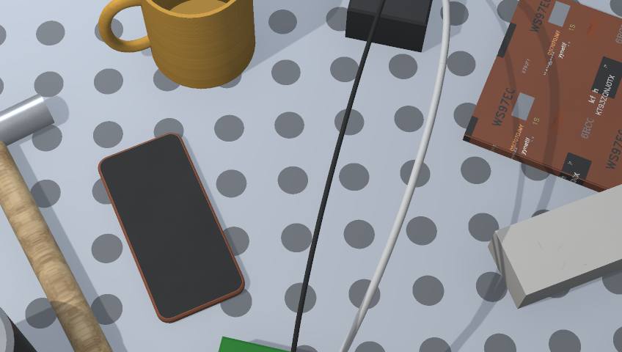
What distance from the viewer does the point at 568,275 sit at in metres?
0.833

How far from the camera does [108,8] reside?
2.804 ft

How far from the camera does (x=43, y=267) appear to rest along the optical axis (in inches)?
33.10

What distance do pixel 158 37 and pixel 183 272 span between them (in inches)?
7.32

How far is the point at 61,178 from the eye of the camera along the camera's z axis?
0.897m

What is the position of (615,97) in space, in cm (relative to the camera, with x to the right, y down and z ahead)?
(25.3, -6.5, 92.2)

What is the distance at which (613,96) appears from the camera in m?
0.922

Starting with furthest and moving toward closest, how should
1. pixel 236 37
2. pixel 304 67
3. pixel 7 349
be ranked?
pixel 304 67
pixel 236 37
pixel 7 349

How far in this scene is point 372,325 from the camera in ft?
2.794

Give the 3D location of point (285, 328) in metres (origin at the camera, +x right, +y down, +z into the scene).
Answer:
(-0.019, 0.117, 0.850)

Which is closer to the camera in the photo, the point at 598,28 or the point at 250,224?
the point at 250,224

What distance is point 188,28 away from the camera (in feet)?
2.768

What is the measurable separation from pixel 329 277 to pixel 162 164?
0.163m

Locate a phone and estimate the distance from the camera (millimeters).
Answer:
[171,227], 873 millimeters

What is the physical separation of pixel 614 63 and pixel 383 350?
316mm

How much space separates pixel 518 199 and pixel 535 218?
0.152ft

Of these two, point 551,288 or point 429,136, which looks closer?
point 429,136

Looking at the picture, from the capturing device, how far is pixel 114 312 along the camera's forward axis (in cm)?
85.3
